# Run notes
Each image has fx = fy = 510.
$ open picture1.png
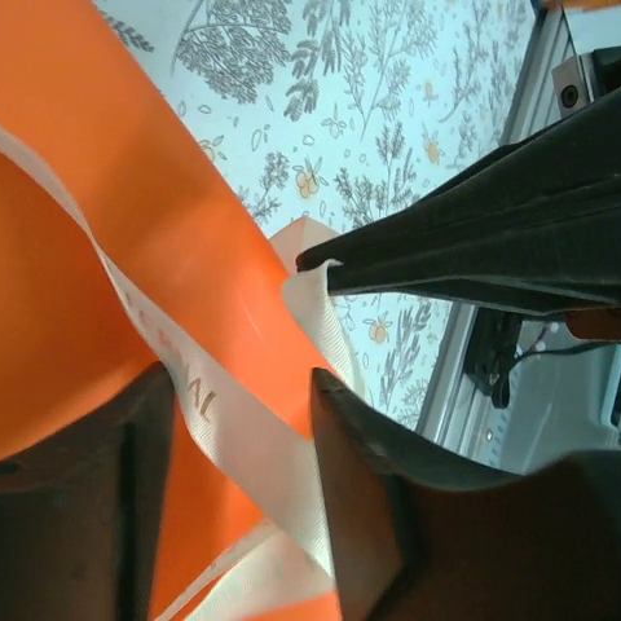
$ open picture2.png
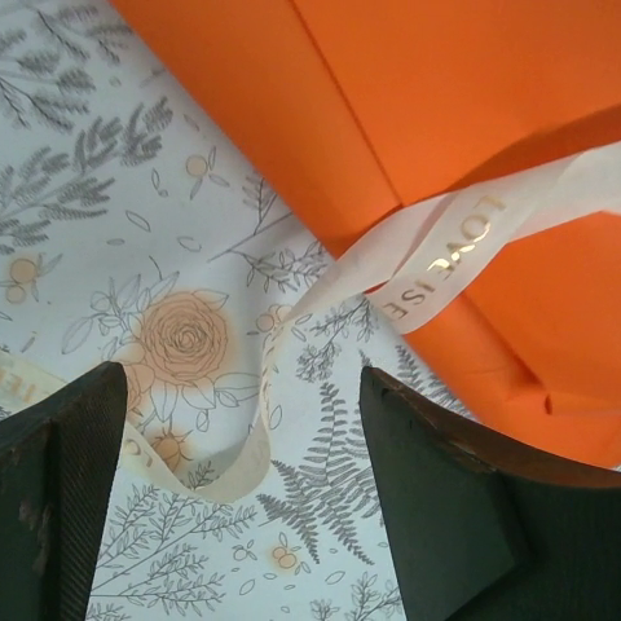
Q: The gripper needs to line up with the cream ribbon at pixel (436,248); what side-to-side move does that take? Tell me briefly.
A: Roughly 7.1 cm right.
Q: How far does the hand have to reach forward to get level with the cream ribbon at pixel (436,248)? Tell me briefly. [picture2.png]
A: 5.7 cm in the pointing direction.
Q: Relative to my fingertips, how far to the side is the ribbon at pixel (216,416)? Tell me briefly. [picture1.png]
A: For the ribbon at pixel (216,416): 0.6 cm left.
